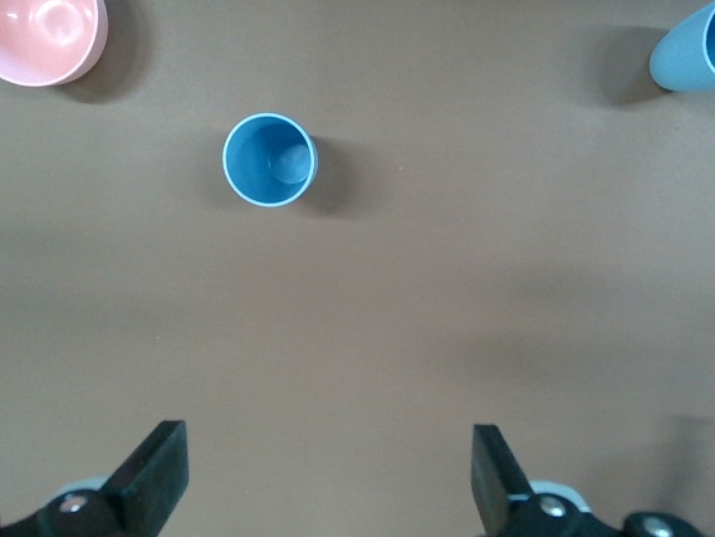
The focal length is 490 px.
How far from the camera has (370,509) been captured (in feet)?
1.986

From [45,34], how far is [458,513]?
0.706 meters

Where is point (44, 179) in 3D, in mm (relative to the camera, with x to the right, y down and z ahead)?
(-344, -98, 535)

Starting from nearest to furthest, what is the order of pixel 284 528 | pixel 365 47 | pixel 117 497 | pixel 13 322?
1. pixel 117 497
2. pixel 365 47
3. pixel 13 322
4. pixel 284 528

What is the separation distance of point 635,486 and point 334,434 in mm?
368

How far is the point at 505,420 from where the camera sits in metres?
0.571

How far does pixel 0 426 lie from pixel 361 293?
477 millimetres

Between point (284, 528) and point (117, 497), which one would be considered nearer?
point (117, 497)

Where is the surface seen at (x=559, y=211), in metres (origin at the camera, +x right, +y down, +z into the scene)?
(0.217, -0.061, 0.515)

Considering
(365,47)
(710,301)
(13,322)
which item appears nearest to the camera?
(365,47)

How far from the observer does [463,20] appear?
48.0 cm

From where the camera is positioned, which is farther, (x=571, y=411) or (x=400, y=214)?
(x=571, y=411)

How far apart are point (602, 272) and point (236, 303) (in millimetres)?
408

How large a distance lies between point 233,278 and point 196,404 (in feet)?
0.536

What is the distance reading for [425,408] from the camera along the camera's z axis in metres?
0.572

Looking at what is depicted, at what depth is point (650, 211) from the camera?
511 millimetres

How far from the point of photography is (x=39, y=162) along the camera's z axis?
0.531m

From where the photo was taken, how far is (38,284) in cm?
56.2

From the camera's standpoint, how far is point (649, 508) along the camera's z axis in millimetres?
587

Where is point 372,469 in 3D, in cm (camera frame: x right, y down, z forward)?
(1.9, 24.4, 59.3)

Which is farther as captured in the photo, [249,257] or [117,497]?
[249,257]

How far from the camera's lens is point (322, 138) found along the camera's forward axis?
20.15 inches

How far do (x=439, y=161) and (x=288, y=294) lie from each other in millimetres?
221
